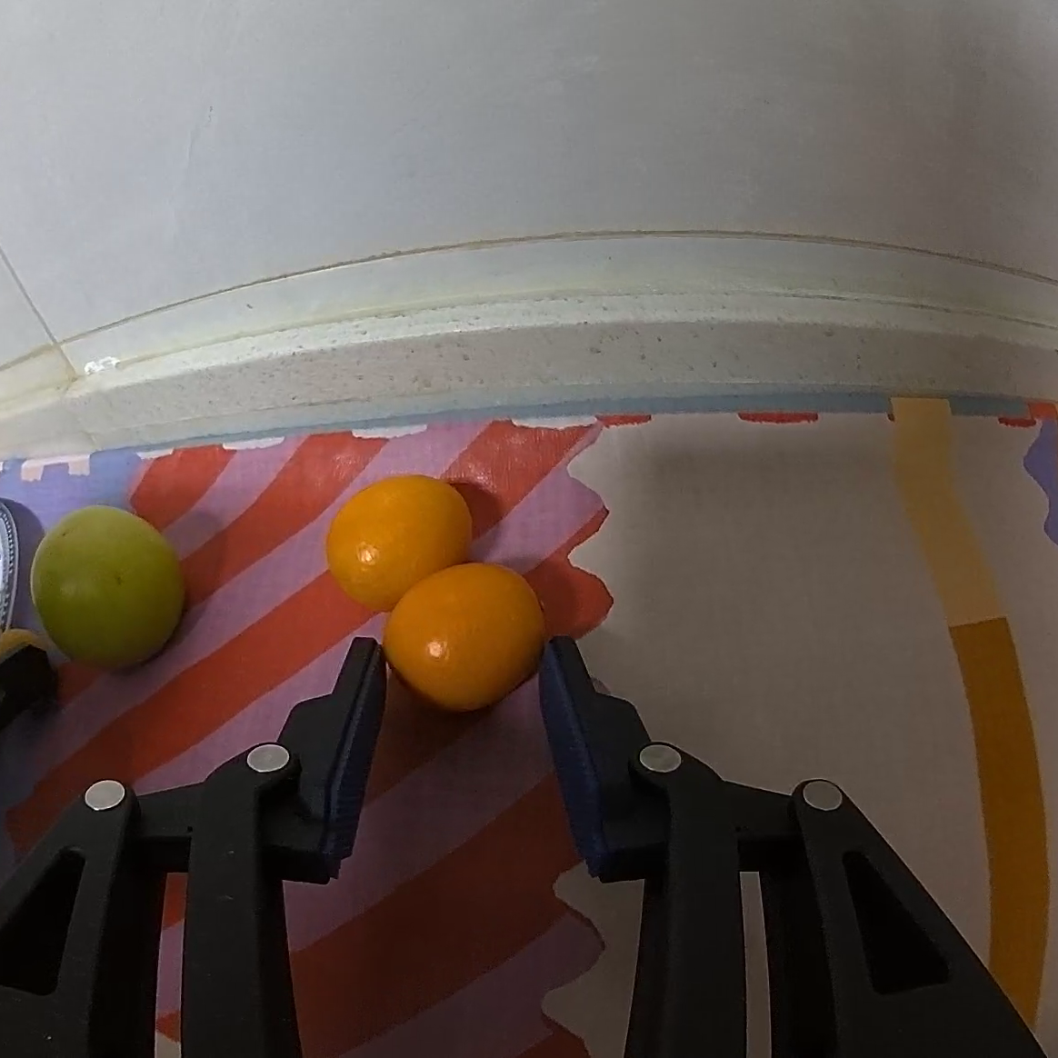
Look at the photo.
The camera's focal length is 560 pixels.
What depth does the camera see the small orange at pixel 465,637 at? In centimetres, please. No need to be exact.
Estimated at 11 cm.
Depth to the green fruit at pixel 107,588, please. In centimetres, please. No need to be exact.
It's roughly 13 cm from the lens.
Report the point-to-point distance between the green fruit at pixel 107,588 and the small orange at pixel 465,637. In centimetres, please. No need to be exact.
About 10 cm, straight-line.
The small orange at pixel 465,637 width? In centimetres, please. No need to be exact.
3 cm or so.
